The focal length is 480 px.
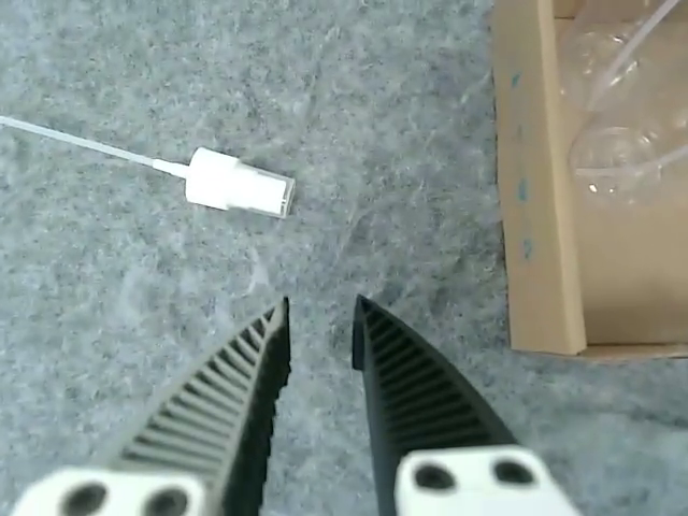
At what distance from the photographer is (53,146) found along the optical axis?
209 millimetres

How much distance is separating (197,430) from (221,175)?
12.4 centimetres

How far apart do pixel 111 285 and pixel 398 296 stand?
0.384ft

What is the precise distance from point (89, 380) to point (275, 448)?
0.259 ft

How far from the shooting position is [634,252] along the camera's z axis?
0.200m

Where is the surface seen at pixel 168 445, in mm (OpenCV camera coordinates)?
(-30, 32, 85)

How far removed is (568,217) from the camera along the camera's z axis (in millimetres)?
155

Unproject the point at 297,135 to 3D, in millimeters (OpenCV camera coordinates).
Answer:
(-20, -55, 207)

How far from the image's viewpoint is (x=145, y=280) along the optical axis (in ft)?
0.652

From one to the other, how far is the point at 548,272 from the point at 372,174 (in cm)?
8.1

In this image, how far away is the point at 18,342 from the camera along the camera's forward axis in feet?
0.646

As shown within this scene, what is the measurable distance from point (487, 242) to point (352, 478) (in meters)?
0.107

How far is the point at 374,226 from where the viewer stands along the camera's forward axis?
199mm

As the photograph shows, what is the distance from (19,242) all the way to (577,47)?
250 millimetres

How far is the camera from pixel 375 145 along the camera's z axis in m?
0.205

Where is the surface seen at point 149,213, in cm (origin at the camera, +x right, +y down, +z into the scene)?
(-8.1, -2.1, 20.3)

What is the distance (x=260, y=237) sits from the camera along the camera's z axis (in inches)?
7.87

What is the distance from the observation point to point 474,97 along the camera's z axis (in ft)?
0.681
